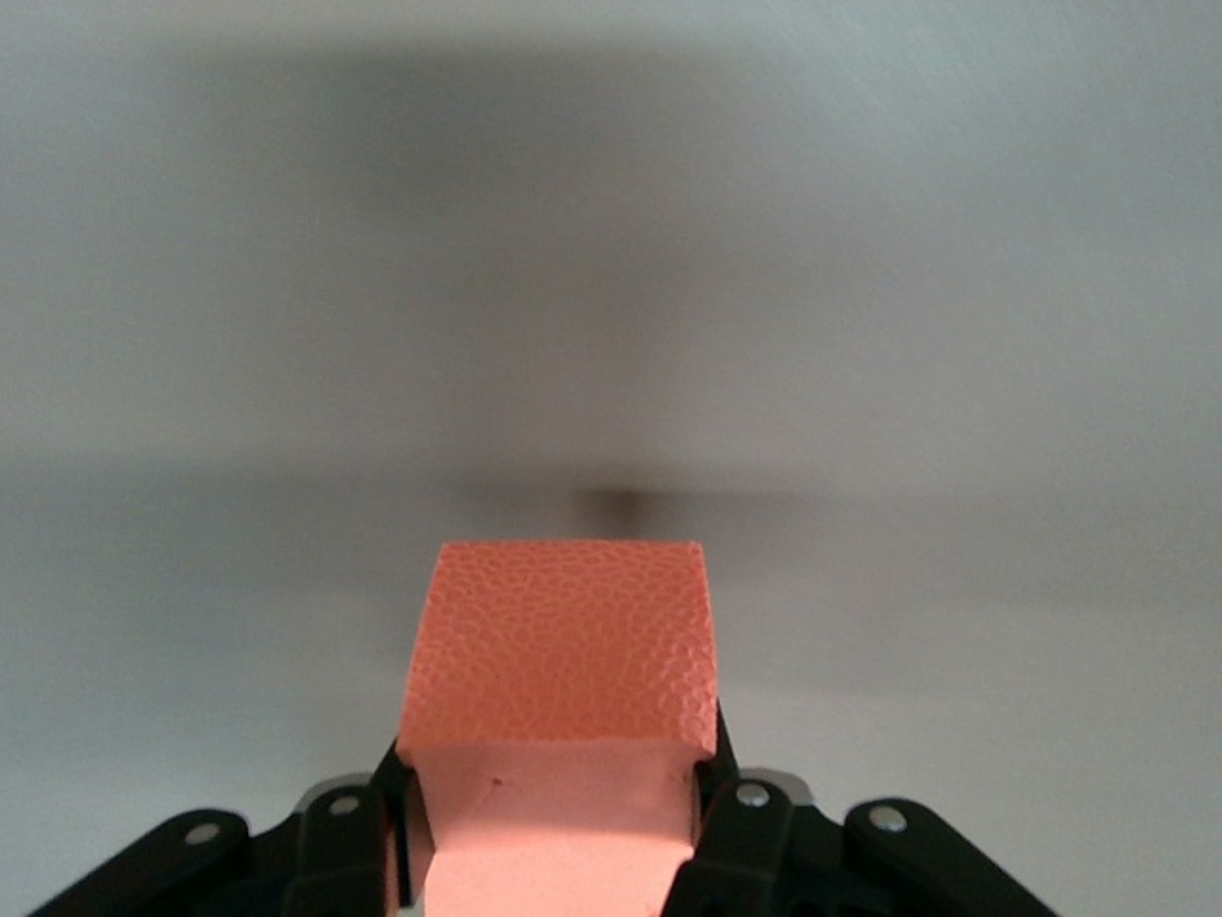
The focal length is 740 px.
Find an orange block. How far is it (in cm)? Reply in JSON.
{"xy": [558, 726], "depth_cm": 12.6}
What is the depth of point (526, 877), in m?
0.140
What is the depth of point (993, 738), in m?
0.250
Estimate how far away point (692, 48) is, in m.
0.166
